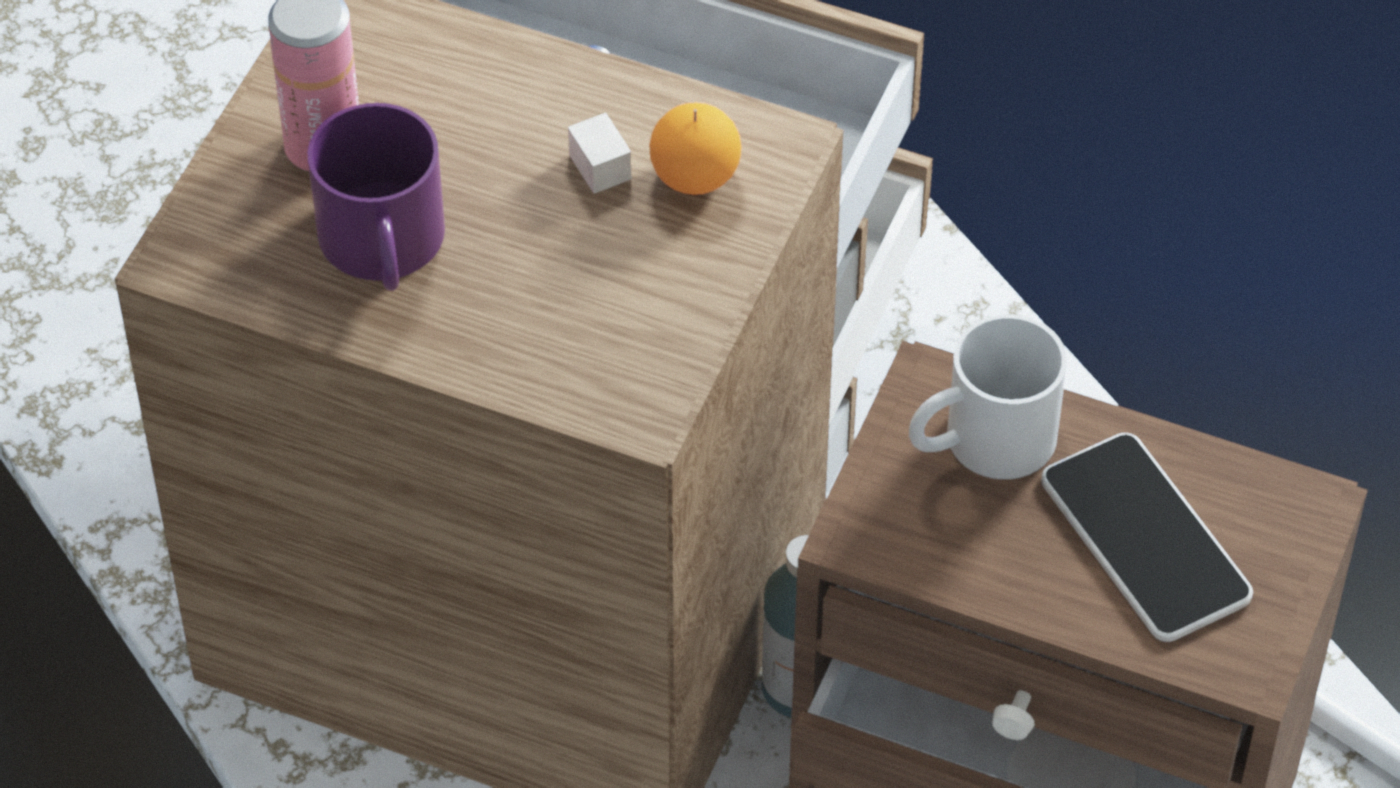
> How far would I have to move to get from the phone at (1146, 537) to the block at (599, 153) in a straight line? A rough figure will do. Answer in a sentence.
distance from the phone at (1146, 537) to the block at (599, 153) is roughly 0.4 meters
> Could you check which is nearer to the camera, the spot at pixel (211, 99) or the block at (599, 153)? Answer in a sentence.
Between the spot at pixel (211, 99) and the block at (599, 153), the one closer to the camera is the block at (599, 153).
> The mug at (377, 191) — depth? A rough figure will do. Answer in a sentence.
The distance from the camera to the mug at (377, 191) is 2.5 meters.
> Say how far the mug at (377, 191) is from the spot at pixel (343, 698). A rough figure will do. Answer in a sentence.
The segment joining the mug at (377, 191) and the spot at pixel (343, 698) has a length of 0.5 meters.
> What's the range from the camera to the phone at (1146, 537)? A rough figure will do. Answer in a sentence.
From the look of it, the phone at (1146, 537) is 2.5 meters from the camera.
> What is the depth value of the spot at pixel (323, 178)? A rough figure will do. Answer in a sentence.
The spot at pixel (323, 178) is at a depth of 2.5 meters.
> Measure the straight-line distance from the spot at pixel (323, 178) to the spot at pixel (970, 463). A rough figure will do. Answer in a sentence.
Taking depth into account, the spot at pixel (323, 178) and the spot at pixel (970, 463) are 0.5 meters apart.
